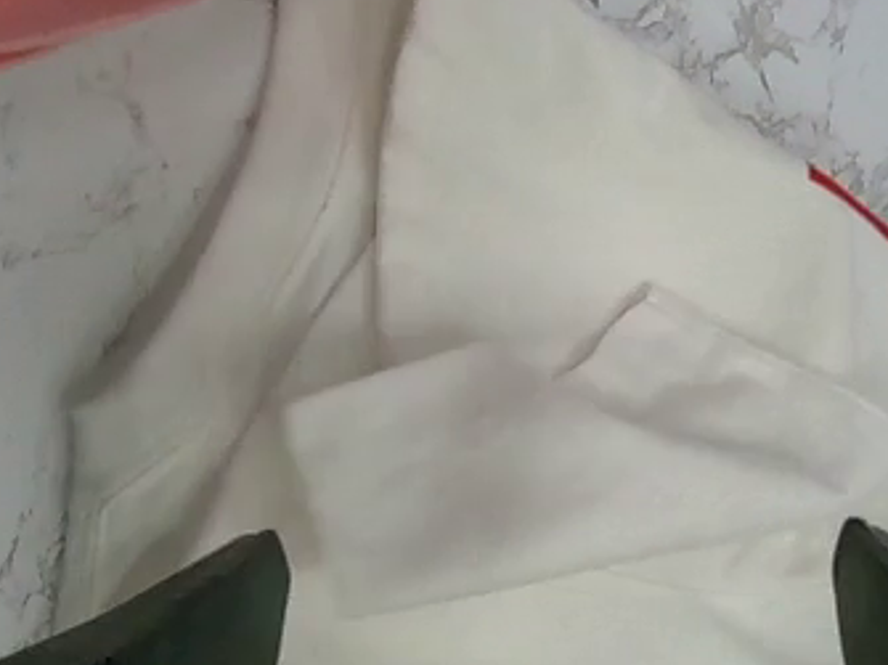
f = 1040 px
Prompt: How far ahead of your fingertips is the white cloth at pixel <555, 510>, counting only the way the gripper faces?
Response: 10.0 centimeters

